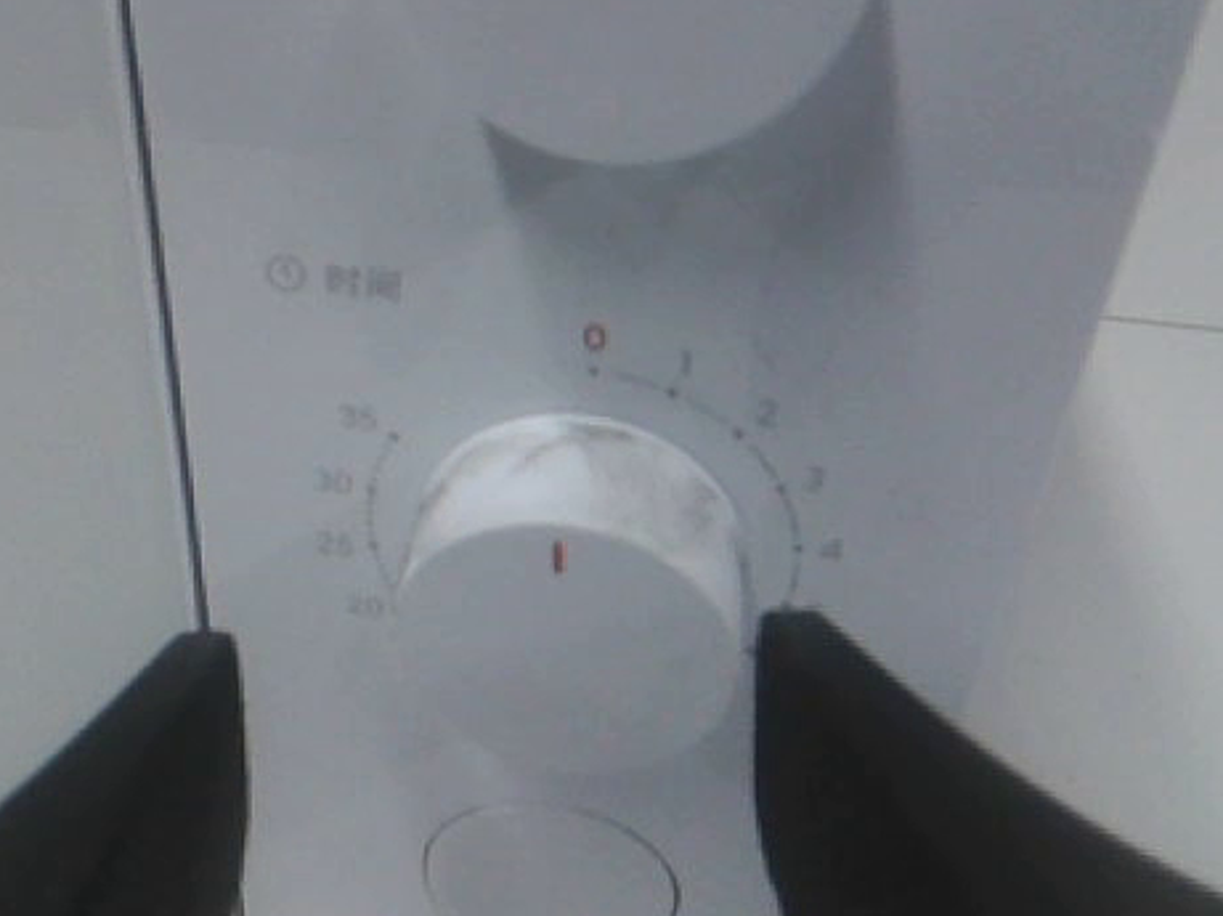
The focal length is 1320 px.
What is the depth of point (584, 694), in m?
0.138
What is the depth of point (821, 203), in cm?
12.1
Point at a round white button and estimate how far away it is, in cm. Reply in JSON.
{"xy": [553, 890], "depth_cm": 18.2}
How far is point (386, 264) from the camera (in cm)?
13.1
